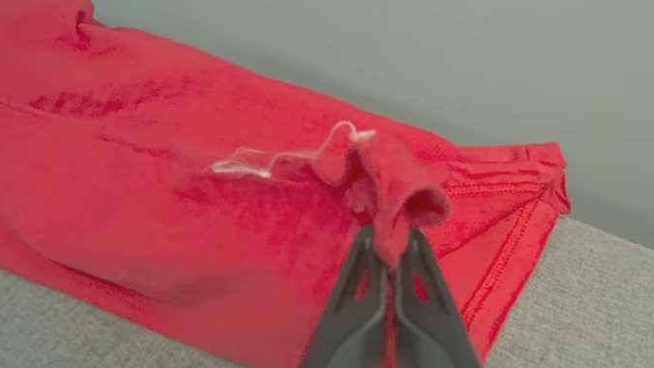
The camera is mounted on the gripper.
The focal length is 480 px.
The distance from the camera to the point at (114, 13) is 67 cm.
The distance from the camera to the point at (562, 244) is 22 cm.
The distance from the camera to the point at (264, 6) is 50 cm.
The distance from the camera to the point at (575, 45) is 36 cm.
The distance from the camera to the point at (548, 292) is 20 cm.
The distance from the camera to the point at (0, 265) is 20 cm.
